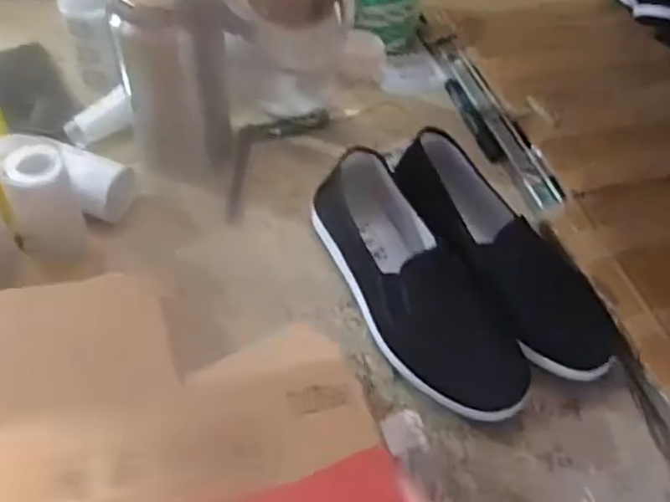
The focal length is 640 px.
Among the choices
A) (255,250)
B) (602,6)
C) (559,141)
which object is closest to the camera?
(255,250)

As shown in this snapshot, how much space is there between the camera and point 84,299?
1.712 feet

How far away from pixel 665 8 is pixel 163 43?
0.64 m

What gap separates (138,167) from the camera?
65.1 centimetres

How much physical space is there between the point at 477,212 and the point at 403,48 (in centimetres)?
36.4

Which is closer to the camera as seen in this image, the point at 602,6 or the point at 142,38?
the point at 142,38

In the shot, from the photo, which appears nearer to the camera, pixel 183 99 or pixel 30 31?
pixel 183 99

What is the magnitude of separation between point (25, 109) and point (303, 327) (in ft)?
2.74

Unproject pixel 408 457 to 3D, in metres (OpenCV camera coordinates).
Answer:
(0.060, 0.169, 0.526)

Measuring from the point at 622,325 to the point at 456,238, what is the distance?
0.572 feet

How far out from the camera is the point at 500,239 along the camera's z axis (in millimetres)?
567

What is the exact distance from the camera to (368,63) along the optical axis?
30.44 inches

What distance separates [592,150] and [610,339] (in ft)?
0.80

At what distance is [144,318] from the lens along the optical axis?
1.794 ft

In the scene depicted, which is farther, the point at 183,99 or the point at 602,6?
the point at 602,6

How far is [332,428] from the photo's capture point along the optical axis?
1.374 feet

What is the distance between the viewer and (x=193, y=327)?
22.08 inches

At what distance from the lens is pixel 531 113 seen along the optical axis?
0.74m

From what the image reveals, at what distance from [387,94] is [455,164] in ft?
0.74

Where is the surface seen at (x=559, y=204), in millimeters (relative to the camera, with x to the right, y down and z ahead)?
(235, -49, 673)

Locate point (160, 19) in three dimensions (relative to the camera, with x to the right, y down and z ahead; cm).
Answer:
(-14.8, -19.6, 54.3)

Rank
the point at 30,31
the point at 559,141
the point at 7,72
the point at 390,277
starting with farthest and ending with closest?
the point at 7,72, the point at 30,31, the point at 559,141, the point at 390,277

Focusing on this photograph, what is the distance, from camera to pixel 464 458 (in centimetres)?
53.2
